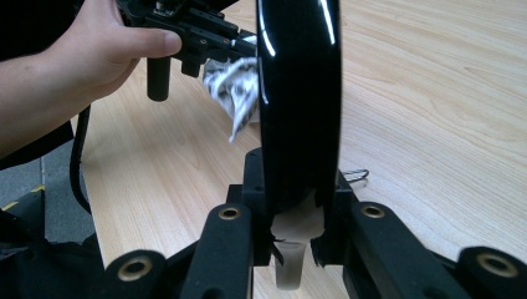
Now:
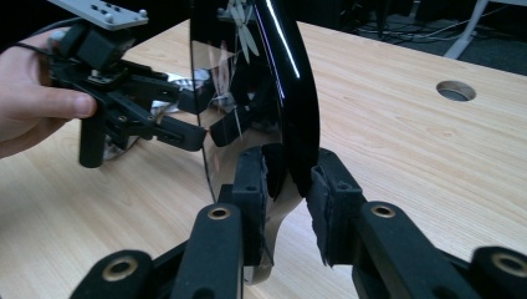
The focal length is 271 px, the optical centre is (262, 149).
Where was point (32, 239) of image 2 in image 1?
[121, 186]
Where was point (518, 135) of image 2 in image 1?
out of view
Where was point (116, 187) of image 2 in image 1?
[189, 149]
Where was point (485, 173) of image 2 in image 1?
out of view
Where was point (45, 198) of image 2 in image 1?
[133, 151]
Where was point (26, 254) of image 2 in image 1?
[115, 198]
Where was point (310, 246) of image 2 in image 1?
hidden
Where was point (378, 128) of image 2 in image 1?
[513, 114]
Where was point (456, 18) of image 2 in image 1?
out of view
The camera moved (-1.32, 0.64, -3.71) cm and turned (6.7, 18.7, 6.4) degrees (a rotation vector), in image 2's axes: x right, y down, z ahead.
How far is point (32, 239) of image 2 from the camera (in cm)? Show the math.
Same point in image 1: (121, 186)
Lens distortion: small
Without the rotation = (121, 186) rotated by (-6.7, -18.7, -6.4) degrees = (-19, 261)
Parallax in x = -19 - 32 = -51 px
Pixels from centre = -19 - 262 = -281 px
Depth = (focal length × move right - pixels from centre × move ahead) / parallax = (271 × (-1.32) - (-281) × (-3.71)) / (-51) = (-357.72 - 1042.51) / (-51) = -1400.23 / (-51) = 27.5 cm
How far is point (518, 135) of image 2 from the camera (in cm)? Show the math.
Same point in image 1: out of view, so can't triangulate
Depth ≈ 32.0 cm
